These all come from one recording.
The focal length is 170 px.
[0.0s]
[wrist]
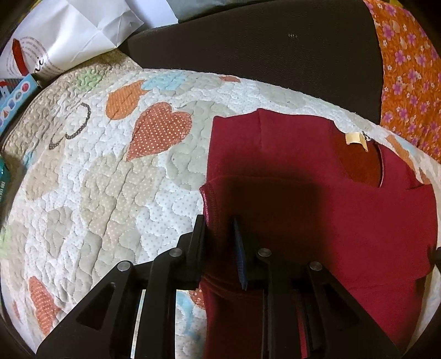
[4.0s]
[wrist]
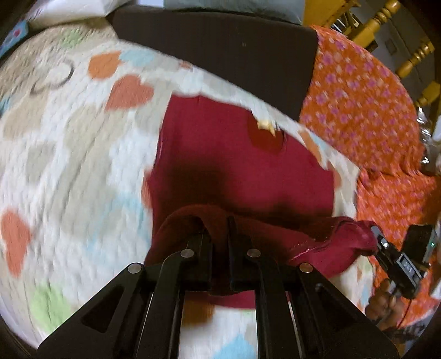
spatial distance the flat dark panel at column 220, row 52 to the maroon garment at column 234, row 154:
28.4 centimetres.
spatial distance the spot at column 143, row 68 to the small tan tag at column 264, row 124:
28.4 centimetres.
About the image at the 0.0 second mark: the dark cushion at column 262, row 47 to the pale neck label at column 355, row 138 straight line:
22.8 centimetres.
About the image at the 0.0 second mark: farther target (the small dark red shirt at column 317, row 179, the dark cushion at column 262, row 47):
The dark cushion.
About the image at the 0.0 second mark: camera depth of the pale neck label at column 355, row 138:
17.5 centimetres.
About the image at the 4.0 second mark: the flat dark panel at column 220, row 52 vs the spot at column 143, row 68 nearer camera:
The spot at column 143, row 68.
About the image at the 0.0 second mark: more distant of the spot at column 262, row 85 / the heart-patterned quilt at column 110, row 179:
The spot at column 262, row 85.
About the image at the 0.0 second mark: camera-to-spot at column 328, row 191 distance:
14.5 centimetres.
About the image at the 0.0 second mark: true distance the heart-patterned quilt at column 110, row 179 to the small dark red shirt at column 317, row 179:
22.7 centimetres.
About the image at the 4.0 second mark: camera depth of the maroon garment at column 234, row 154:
26.3 centimetres.
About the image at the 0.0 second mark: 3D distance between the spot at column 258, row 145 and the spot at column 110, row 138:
19.6 centimetres.
